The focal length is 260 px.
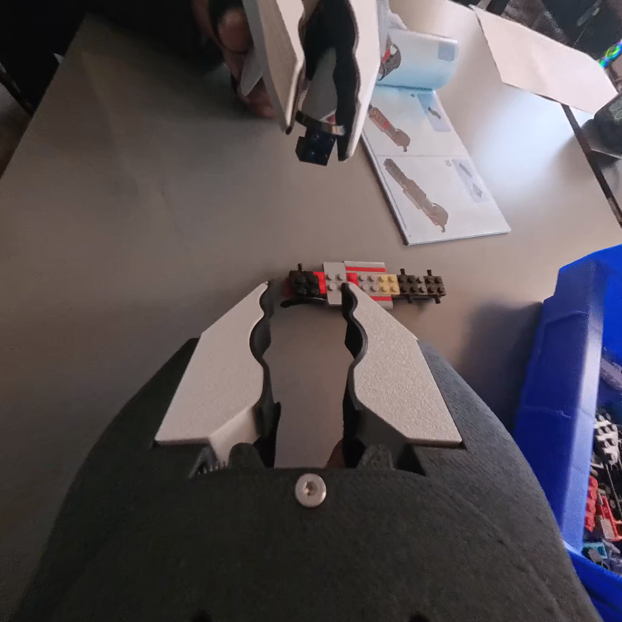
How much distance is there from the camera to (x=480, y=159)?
29.0 cm

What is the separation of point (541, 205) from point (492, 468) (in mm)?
350

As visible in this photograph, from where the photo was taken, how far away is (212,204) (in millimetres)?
188

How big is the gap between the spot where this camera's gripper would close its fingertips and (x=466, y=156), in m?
0.263

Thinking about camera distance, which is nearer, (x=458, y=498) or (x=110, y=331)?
(x=458, y=498)

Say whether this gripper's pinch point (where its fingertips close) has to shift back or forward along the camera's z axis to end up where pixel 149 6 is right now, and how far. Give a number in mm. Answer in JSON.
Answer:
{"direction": "forward", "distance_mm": 53}

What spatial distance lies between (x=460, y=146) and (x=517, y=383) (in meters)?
0.252

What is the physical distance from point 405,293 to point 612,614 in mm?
161

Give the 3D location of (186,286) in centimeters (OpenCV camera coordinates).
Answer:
(-7.8, -1.5, 16.4)

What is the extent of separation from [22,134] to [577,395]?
38.5 cm

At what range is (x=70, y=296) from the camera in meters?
0.146

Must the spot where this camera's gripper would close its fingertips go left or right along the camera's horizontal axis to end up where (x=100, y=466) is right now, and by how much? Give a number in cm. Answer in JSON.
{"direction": "left", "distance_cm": 4.4}

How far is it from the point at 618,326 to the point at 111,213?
1.296 ft

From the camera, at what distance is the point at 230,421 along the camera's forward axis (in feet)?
0.217

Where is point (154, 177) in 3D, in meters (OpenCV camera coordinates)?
(-0.110, -0.094, 0.184)

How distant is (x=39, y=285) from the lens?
0.144 metres

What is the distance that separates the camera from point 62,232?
15.6cm

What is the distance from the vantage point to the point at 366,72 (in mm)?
140

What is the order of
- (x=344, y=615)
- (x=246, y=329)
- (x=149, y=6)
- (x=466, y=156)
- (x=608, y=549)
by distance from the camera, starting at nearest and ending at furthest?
1. (x=344, y=615)
2. (x=246, y=329)
3. (x=608, y=549)
4. (x=149, y=6)
5. (x=466, y=156)

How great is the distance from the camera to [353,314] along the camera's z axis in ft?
0.357

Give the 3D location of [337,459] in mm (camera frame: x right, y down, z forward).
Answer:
(15, 86, 151)

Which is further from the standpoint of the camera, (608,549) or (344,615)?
(608,549)

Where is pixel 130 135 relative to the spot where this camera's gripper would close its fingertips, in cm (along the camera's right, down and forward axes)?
(-13.0, -11.3, 3.7)

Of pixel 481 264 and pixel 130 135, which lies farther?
pixel 481 264

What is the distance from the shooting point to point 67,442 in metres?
0.124

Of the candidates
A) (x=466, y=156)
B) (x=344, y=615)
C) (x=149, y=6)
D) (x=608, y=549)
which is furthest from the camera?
(x=466, y=156)

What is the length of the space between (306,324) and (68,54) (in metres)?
0.275
